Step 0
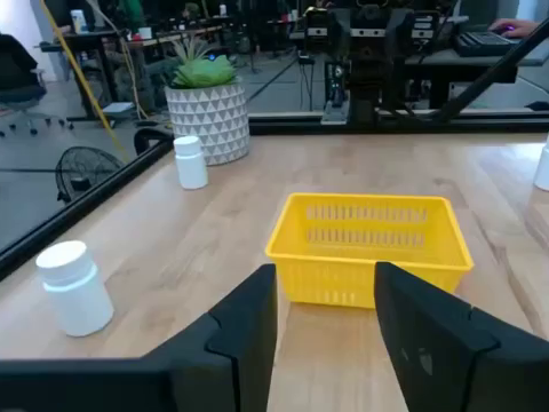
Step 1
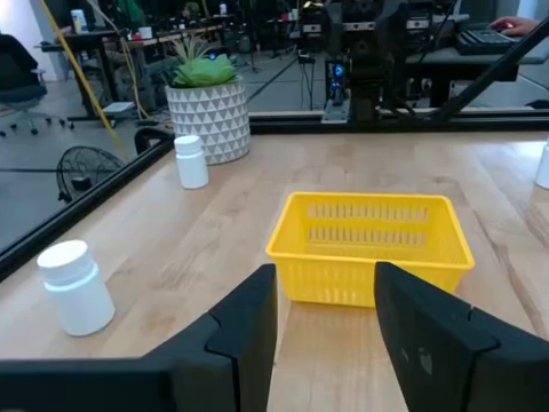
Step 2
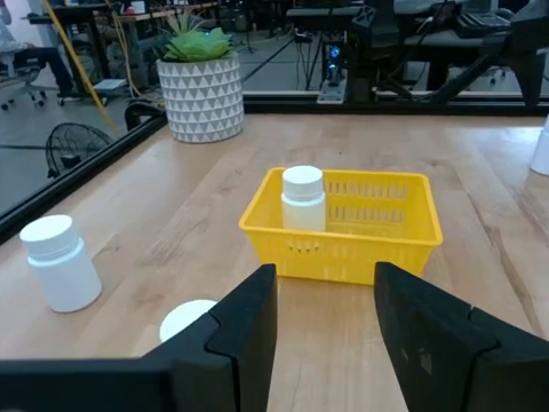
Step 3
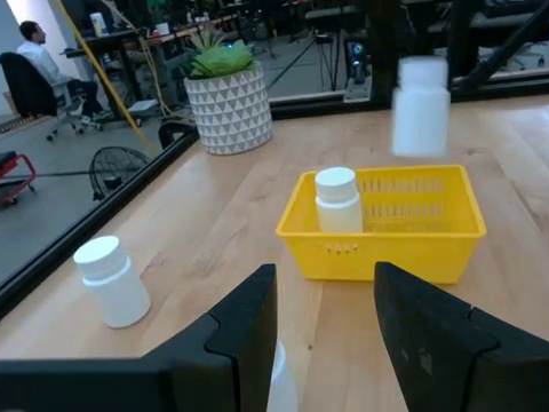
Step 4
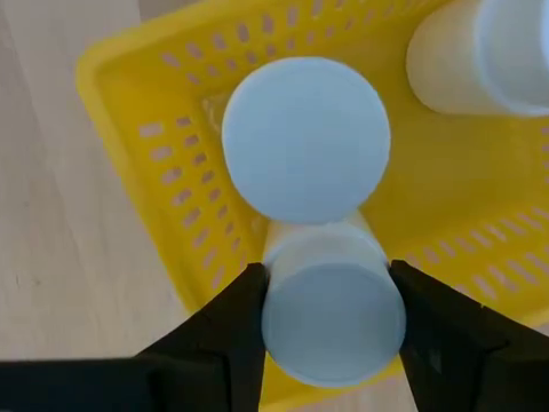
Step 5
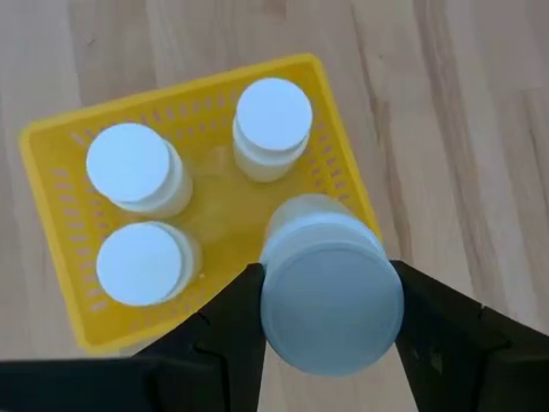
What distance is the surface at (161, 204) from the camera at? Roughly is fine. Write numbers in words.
Eighteen centimetres

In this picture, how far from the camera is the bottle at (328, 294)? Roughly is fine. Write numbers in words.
Nine centimetres

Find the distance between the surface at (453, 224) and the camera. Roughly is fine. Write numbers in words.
Twenty-five centimetres

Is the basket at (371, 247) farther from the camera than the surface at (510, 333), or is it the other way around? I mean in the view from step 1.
The basket at (371, 247)

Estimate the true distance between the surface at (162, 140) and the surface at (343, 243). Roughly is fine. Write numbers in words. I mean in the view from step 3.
Fifty-six centimetres

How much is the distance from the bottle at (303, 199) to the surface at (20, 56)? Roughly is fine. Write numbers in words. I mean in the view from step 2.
Four hundred nineteen centimetres

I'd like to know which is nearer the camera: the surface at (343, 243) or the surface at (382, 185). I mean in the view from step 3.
The surface at (343, 243)

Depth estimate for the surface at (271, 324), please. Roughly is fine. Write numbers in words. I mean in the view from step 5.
Nine centimetres

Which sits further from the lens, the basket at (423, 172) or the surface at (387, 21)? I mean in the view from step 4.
The basket at (423, 172)

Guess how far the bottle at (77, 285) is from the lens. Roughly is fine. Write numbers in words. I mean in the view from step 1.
Twenty-nine centimetres

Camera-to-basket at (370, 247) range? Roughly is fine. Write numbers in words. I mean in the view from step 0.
Thirty-seven centimetres

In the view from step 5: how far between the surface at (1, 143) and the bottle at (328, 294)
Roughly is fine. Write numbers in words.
Twenty-four centimetres

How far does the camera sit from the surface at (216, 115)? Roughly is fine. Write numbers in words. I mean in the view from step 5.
Twenty-one centimetres

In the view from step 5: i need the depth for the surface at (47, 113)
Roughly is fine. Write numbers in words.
Twenty-four centimetres

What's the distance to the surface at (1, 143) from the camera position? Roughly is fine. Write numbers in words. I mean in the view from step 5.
Twenty-three centimetres

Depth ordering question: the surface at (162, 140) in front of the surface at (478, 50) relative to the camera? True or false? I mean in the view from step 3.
True

